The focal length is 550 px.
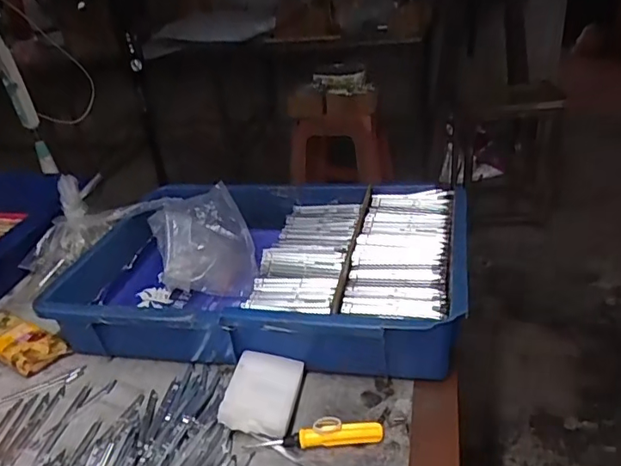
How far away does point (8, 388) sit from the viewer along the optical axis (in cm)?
55.1

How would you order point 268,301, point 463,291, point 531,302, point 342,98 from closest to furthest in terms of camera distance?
point 463,291
point 268,301
point 531,302
point 342,98

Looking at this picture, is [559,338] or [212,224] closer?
[212,224]

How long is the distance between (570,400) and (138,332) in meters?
1.105

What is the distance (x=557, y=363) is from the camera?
130.4 centimetres

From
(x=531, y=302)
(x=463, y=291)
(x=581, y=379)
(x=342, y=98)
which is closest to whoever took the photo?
(x=463, y=291)

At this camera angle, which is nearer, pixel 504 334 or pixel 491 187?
pixel 504 334

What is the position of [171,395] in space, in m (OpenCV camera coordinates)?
(-0.130, 0.153, 0.515)

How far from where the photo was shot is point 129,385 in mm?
545

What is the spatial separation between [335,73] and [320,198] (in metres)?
0.976

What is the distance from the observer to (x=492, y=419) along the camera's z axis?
122.9cm

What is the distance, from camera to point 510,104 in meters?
1.478

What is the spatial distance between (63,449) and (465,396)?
0.971m

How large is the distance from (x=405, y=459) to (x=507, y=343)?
961mm

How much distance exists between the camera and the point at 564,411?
48.91 inches

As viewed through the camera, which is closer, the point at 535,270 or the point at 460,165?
the point at 535,270

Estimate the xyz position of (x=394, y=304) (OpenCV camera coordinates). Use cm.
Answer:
(7.7, 6.6, 50.2)

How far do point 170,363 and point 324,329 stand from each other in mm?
183

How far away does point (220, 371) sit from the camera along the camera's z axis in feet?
1.767

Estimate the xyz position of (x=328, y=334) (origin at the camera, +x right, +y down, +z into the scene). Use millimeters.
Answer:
(15, 88, 478)

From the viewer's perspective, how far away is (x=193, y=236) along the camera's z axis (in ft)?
2.114

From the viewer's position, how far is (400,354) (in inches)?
19.06

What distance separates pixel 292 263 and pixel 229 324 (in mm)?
123
